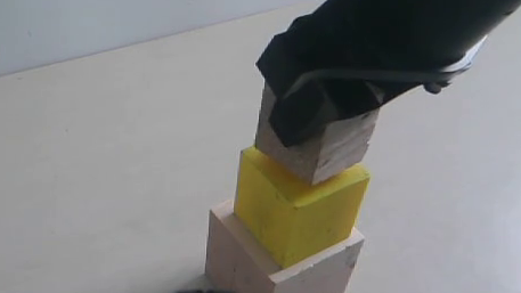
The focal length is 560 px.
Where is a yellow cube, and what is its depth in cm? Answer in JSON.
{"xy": [295, 219], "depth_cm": 33.5}
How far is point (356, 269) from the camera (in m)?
0.474
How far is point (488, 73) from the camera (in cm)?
71.3
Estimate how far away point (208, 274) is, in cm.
45.5
